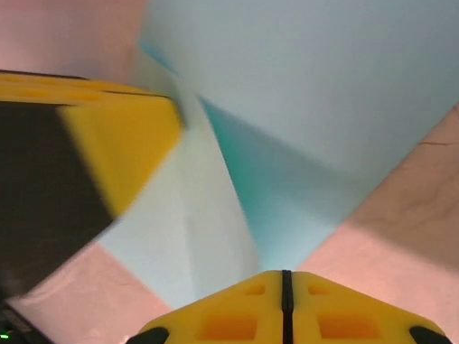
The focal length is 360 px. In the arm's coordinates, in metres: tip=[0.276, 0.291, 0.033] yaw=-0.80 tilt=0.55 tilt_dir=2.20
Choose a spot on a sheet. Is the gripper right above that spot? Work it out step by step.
Sheet: at (340, 54)
Spot straight below the gripper: (328, 240)
Error right in the picture ≈ 0.001 m
Error up in the picture ≈ 0.057 m
Picture right, in the arm's axes = (cos(yaw), sin(yaw)) = (cos(-0.80), sin(-0.80)) = (0.697, -0.717)
Picture up, in the arm's axes = (-sin(yaw), cos(yaw)) = (0.717, 0.697)
Move = error right * picture right + error up * picture up = 0.001 * (0.697, -0.717) + 0.057 * (0.717, 0.697) = (0.042, 0.039) m
Target = tip + move = (0.276, 0.291) + (0.042, 0.039) = (0.318, 0.330) m
Length of the move = sqrt(0.042^2 + 0.039^2) = 0.057 m
Lined up (within 0.02 m)? 0.057 >= 0.02, so no
